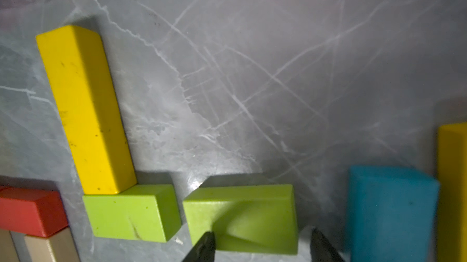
how far from the lime block located at (128, 214) are the gripper tips right now
[inches]
=> 3.2 in
In which direction and by how much should the end effector translate sideways to align with the blue block located at (389, 219) (inches)?
=> right: 2.2 in
From the gripper's perspective, how far above or below its aim is the blue block located at (389, 219) (inches)?
=> up: 1.1 in
